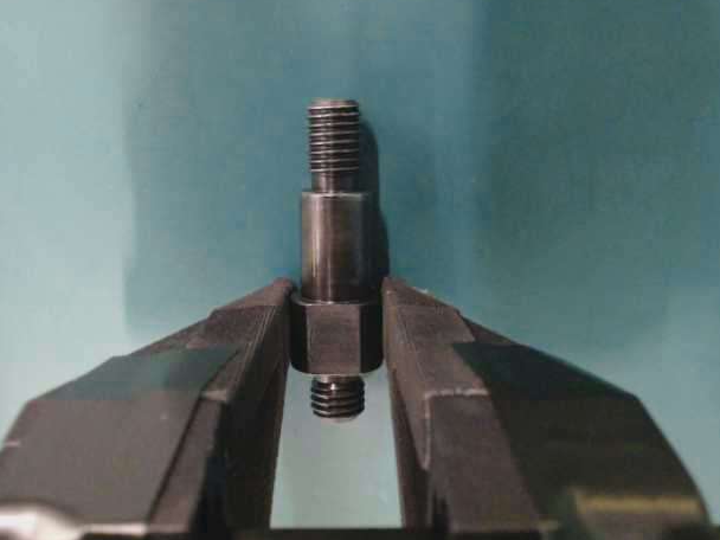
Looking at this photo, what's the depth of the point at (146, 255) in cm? 16.3
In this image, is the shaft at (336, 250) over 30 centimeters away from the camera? no
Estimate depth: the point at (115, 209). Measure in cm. 16.0
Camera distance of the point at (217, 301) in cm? 16.6
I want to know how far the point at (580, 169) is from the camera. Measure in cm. 15.9
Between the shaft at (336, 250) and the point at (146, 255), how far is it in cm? 4.0
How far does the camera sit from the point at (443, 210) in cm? 16.1
